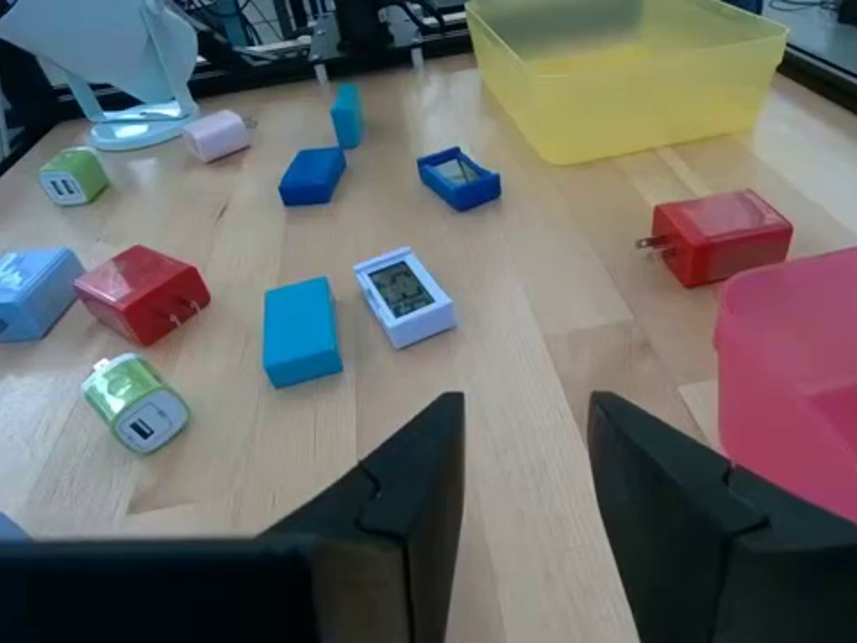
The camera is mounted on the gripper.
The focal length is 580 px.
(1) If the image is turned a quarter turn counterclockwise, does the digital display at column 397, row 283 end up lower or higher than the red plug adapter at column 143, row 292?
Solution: higher
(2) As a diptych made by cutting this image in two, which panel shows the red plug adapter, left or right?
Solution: left
